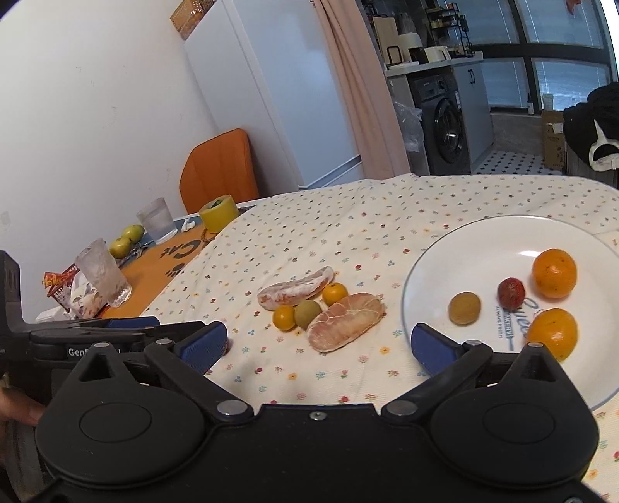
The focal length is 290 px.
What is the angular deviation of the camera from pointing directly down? 59°
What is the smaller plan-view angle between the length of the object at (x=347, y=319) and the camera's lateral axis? 28°
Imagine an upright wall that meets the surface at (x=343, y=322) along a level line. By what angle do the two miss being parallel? 62°
